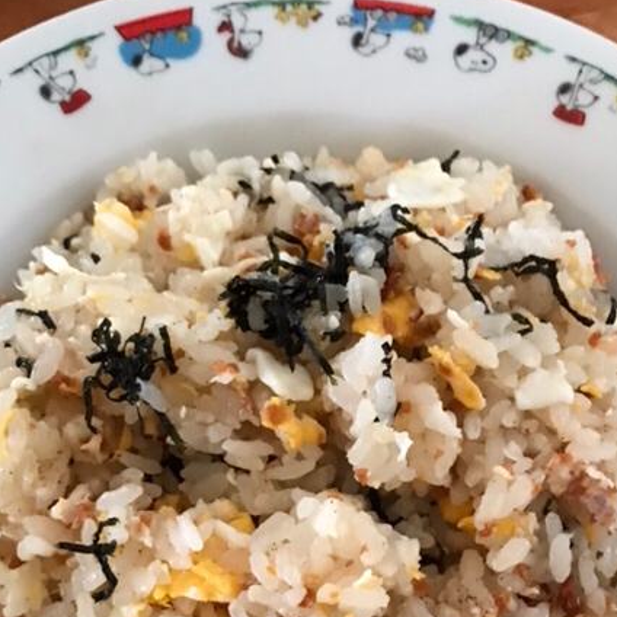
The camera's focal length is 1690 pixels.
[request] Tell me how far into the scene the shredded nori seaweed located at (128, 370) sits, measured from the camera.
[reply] 34.6 cm, roughly.
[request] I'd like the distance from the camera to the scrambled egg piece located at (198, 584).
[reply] Around 33.5 cm.
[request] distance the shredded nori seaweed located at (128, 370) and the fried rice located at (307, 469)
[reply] Around 4.2 cm, point to point.
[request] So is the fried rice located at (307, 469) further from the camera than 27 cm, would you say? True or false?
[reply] True.
